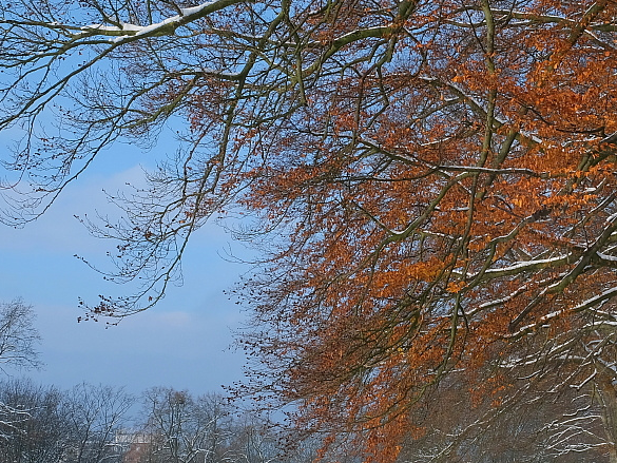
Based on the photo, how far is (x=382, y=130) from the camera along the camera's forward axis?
13.8 meters

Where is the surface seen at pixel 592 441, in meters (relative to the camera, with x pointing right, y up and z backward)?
(14.52, -10.86, -46.50)

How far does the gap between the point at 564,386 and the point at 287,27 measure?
1859cm

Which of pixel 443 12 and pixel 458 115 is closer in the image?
pixel 443 12

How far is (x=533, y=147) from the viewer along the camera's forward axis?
10.00 meters

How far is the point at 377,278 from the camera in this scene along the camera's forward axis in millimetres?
12408

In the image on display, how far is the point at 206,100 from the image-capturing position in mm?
9377

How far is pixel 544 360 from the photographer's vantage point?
62.2 feet

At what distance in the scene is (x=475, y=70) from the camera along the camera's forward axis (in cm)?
1302

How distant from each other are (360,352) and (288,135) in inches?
132

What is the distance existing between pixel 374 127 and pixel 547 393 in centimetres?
1305

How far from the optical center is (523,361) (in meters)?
19.6

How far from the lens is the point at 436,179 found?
12.8m

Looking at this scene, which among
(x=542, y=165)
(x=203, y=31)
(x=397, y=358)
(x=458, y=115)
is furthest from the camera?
(x=458, y=115)

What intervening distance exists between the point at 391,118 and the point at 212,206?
5.87 m

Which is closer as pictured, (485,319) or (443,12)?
(443,12)

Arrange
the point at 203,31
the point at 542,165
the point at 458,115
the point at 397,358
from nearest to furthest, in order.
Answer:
the point at 203,31 → the point at 542,165 → the point at 397,358 → the point at 458,115

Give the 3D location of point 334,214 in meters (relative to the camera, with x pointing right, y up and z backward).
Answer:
(0.36, 0.22, -12.09)

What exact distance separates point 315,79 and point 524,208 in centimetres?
334

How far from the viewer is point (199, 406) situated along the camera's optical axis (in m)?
68.3

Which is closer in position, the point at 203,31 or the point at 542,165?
the point at 203,31

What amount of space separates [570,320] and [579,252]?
5857 mm

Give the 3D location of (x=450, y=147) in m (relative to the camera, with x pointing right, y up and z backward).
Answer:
(2.09, 1.24, -13.54)
